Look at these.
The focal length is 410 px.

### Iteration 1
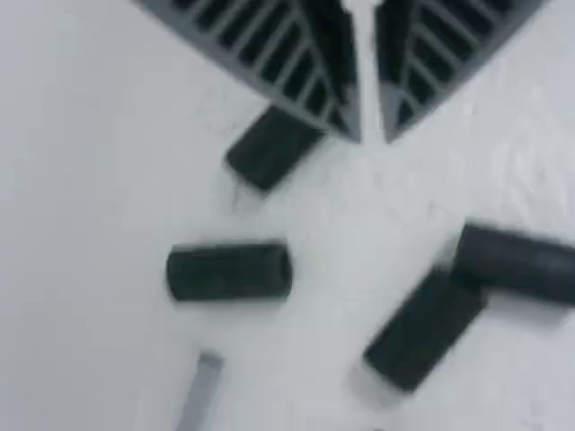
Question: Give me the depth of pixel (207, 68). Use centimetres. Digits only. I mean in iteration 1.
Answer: 24.9


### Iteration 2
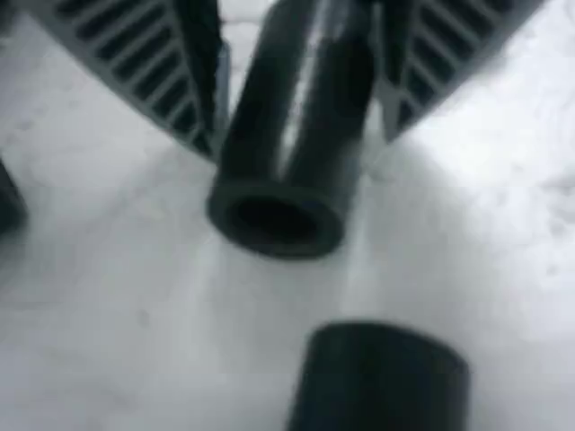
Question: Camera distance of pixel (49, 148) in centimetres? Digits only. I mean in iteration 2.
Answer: 11.6

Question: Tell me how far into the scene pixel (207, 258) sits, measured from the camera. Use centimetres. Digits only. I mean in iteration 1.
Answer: 21.7

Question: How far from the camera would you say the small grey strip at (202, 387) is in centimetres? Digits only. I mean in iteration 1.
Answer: 23.7

